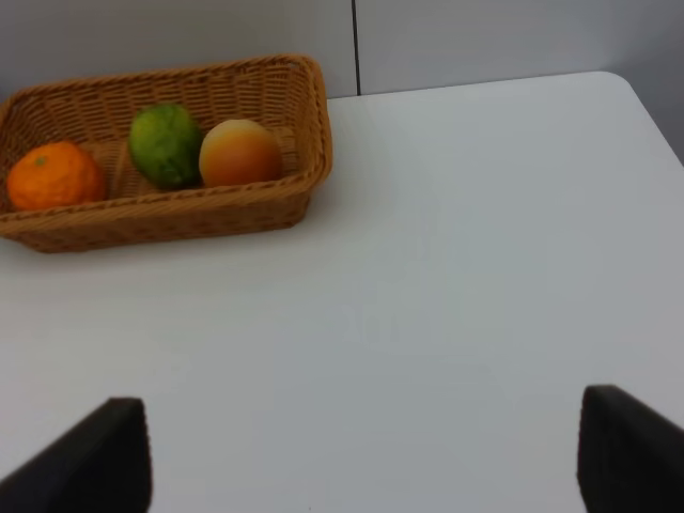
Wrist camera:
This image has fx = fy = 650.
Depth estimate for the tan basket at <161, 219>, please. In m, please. 0.516 metres
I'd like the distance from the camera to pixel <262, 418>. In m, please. 0.428 metres
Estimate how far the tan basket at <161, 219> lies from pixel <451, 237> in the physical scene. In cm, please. 23.3 centimetres
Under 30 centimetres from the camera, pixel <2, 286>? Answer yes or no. no
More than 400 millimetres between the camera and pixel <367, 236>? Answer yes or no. yes
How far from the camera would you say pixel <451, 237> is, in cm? 53.4 centimetres
